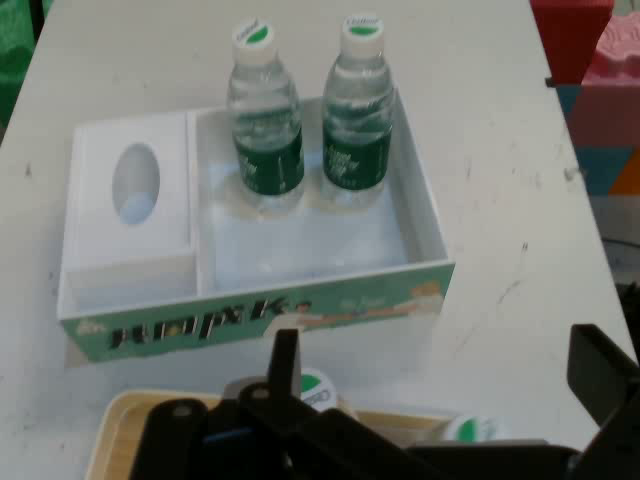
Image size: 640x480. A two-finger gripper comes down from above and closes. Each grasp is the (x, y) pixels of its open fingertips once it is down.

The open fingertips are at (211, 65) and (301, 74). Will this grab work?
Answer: Yes

